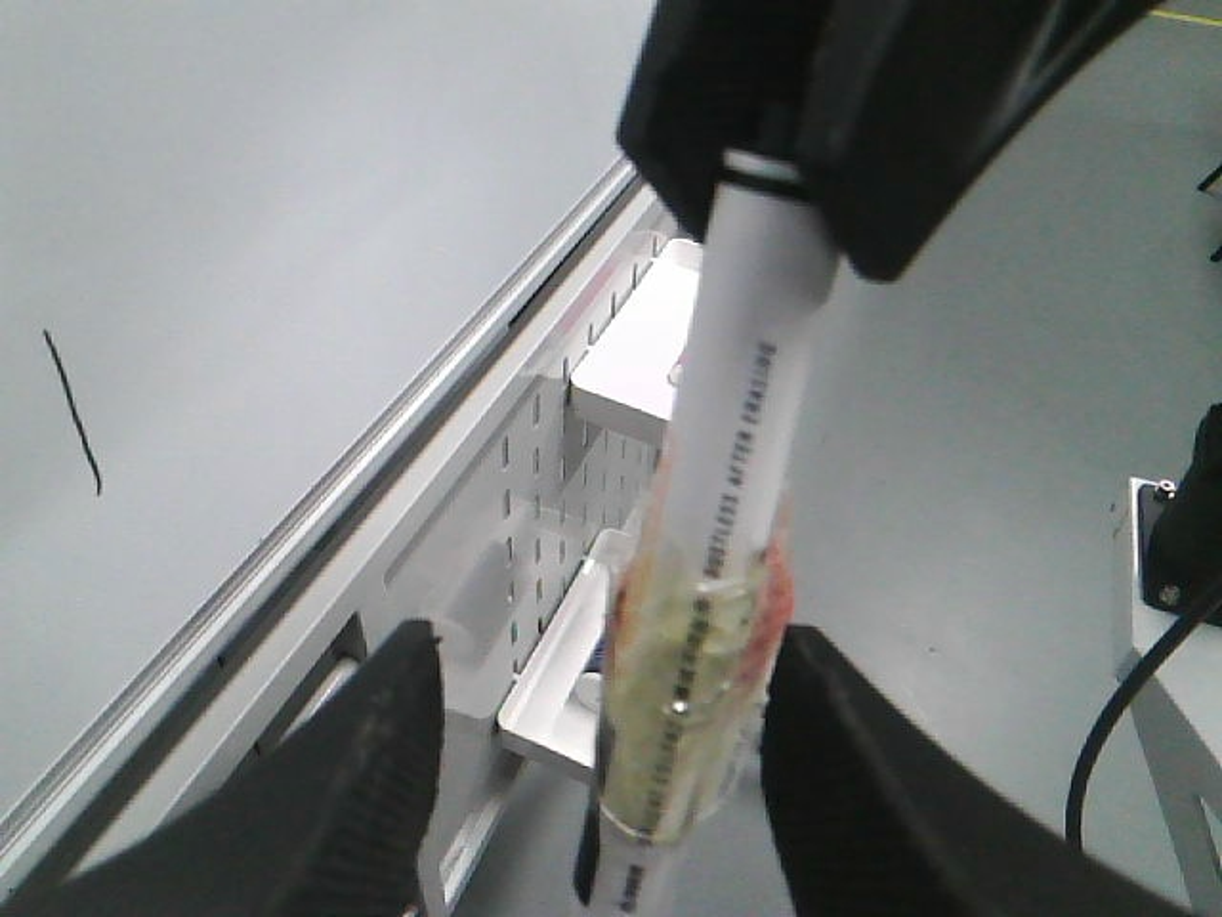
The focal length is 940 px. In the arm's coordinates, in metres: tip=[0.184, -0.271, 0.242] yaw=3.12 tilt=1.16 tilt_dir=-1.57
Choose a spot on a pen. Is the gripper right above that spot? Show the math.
Pen: pixel (747, 421)
Spot straight below the gripper: (609, 700)
Offset right in the image ≈ 0.016 m
Offset up in the image ≈ 0.015 m
Image right, in the arm's axes = (cos(yaw), sin(yaw)) = (cos(3.12), sin(3.12)) = (-1.000, 0.022)
Image up, in the arm's axes = (-sin(yaw), cos(yaw)) = (-0.022, -1.000)
Move = offset right * image right + offset up * image up = 0.016 * (-1.000, 0.022) + 0.015 * (-0.022, -1.000) = (-0.016, -0.015) m
Goal = tip + move = (0.184, -0.271) + (-0.016, -0.015) = (0.168, -0.286) m
Length of the move = sqrt((-0.016)^2 + (-0.015)^2) = 0.022 m
Lined up (within 0.02 m)? 0.022 >= 0.02, so no
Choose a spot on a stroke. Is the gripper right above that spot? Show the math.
Stroke: pixel (73, 409)
Spot straight below the gripper: (609, 700)
Offset right in the image ≈ -0.128 m
Offset up in the image ≈ 0.105 m
Image right, in the arm's axes = (cos(yaw), sin(yaw)) = (cos(3.12), sin(3.12)) = (-1.000, 0.022)
Image up, in the arm's axes = (-sin(yaw), cos(yaw)) = (-0.022, -1.000)
Move = offset right * image right + offset up * image up = -0.128 * (-1.000, 0.022) + 0.105 * (-0.022, -1.000) = (0.126, -0.108) m
Goal = tip + move = (0.184, -0.271) + (0.126, -0.108) = (0.310, -0.379) m
Length of the move = sqrt(0.126^2 + (-0.108)^2) = 0.166 m
Lined up (within 0.02 m)? 0.166 >= 0.02, so no
